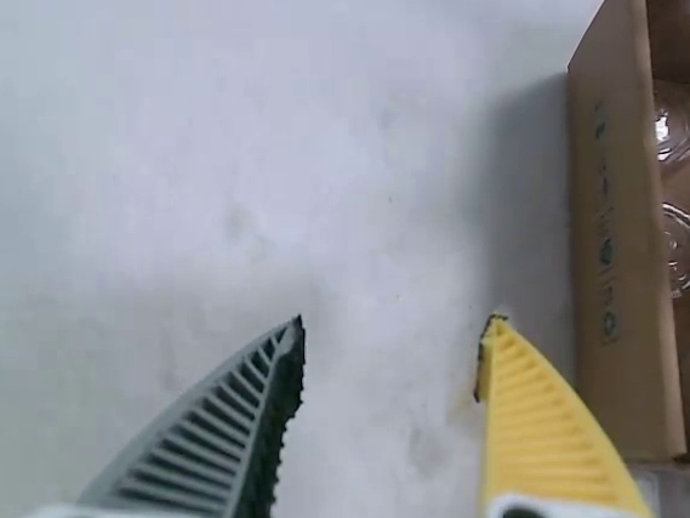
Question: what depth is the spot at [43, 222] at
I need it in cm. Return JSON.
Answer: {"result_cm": 20.4}

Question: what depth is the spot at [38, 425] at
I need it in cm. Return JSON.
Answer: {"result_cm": 17.8}

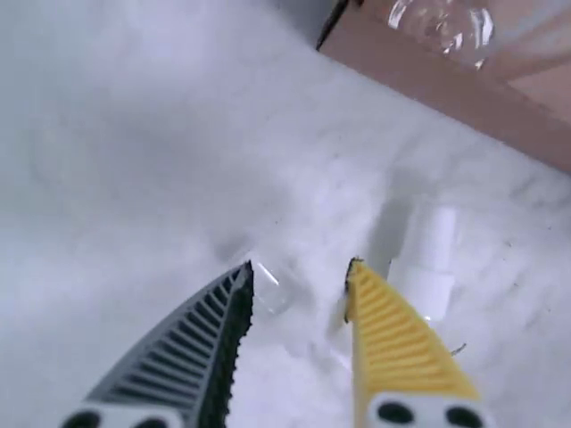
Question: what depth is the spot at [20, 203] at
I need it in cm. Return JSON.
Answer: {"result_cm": 14.3}

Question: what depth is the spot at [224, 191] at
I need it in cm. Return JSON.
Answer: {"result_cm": 14.9}

